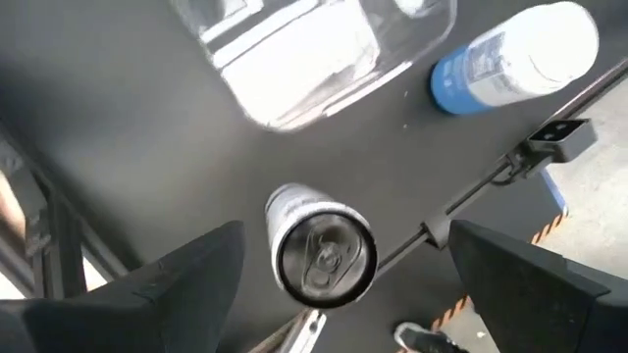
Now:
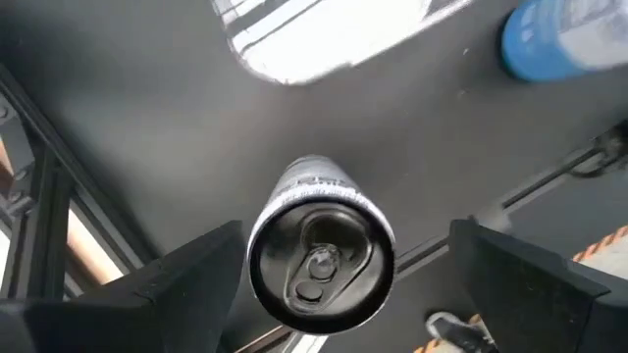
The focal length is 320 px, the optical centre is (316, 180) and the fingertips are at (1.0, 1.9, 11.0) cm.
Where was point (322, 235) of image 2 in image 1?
[326, 238]
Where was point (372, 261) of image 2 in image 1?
[361, 255]
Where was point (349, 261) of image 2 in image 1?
[346, 255]
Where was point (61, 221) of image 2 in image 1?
[77, 257]
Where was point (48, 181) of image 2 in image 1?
[61, 222]
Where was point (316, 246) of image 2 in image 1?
[323, 246]
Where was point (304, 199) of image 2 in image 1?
[313, 213]
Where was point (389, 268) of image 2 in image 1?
[372, 261]
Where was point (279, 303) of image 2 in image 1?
[299, 290]
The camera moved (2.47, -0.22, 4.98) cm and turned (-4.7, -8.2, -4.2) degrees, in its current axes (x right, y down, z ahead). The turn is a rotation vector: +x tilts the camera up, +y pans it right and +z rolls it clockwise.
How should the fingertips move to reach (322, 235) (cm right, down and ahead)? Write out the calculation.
In image 1: (326, 238)
Lens distortion: small
Corrected for the turn = (326, 238) rotated by (4.7, 8.2, 4.2) degrees = (369, 214)
Shift in x = 369 - 322 = 47 px
Pixels from centre = 369 - 316 = 53 px
Depth = (focal length * move right - pixels from centre * move ahead) / shift = (320 * 2.47 - 53 * 4.98) / 47 = (790.4 - 263.94) / 47 = 526.46 / 47 = 11.2 cm
Right of the camera = (x - centre x) * depth / focal length = (322 - 316) * 11.2 / 320 = 0.2 cm
Down from the camera = (y - centre y) * depth / focal length = (235 - 180) * 11.2 / 320 = 1.9 cm
Offset = (right, down, depth) - fingertips = (0.2, 1.9, 11.2) - (1.0, 1.9, 11.0) = (-0.8, 0.0, 0.2) cm
Would the fingertips close on that exact spot? yes
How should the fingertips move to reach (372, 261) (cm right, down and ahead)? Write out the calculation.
In image 1: (361, 255)
Lens distortion: small
Corrected for the turn = (361, 255) rotated by (4.7, 8.2, 4.2) degrees = (403, 234)
Shift in x = 403 - 372 = 31 px
Pixels from centre = 403 - 316 = 87 px
Depth = (focal length * move right - pixels from centre * move ahead) / shift = (320 * 2.47 - 87 * 4.98) / 31 = (790.4 - 433.26) / 31 = 357.14 / 31 = 11.5 cm
Right of the camera = (x - centre x) * depth / focal length = (372 - 316) * 11.5 / 320 = 2.0 cm
Down from the camera = (y - centre y) * depth / focal length = (261 - 180) * 11.5 / 320 = 2.9 cm
Offset = (right, down, depth) - fingertips = (2.0, 2.9, 11.5) - (1.0, 1.9, 11.0) = (1.0, 1.0, 0.5) cm
Would the fingertips close on that exact spot? maybe
